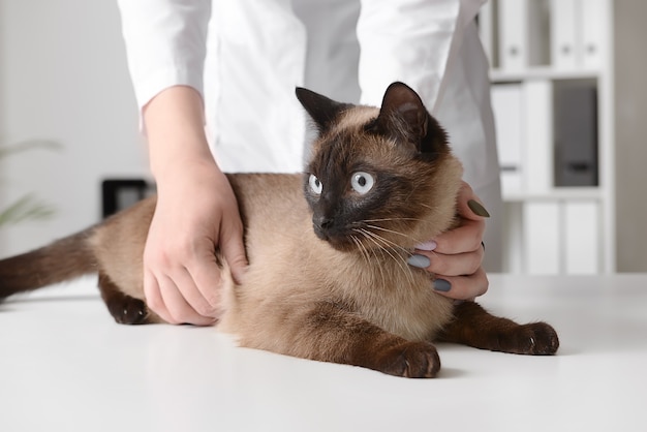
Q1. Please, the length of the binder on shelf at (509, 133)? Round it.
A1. approximately 0.3 meters

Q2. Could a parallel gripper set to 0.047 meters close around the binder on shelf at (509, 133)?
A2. no

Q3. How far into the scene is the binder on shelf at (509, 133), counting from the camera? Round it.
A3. approximately 3.2 meters

